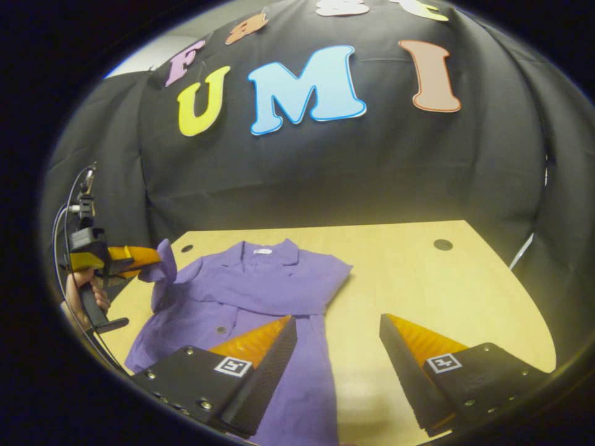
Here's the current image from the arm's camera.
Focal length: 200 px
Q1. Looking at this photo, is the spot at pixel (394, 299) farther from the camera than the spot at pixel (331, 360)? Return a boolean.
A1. True

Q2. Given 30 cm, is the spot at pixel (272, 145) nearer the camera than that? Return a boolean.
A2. False

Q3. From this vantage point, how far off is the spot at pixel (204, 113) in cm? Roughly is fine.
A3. Approx. 58 cm

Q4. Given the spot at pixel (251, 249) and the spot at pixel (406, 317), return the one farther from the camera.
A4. The spot at pixel (251, 249)

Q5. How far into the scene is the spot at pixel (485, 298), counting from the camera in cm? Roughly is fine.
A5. Approx. 21 cm

